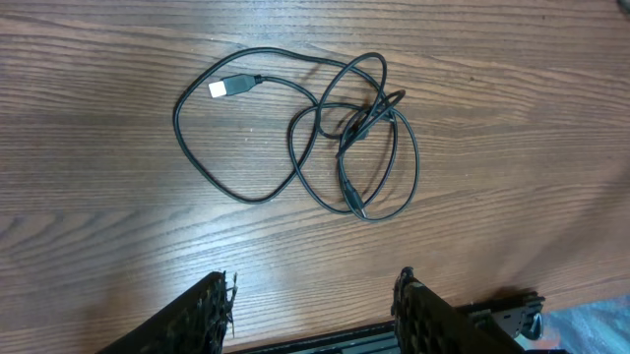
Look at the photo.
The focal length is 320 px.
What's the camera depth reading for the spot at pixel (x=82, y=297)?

31.9 centimeters

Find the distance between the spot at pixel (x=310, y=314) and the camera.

42.2 centimeters

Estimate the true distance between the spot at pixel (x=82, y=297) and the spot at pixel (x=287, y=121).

27.4 centimeters

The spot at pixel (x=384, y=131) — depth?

36.1 centimeters

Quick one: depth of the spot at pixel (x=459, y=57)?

35.8 centimeters

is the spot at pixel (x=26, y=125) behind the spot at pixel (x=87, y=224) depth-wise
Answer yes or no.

no

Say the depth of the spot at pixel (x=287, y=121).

32.3 centimeters

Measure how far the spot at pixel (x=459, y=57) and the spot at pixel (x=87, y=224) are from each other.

42.2 centimeters

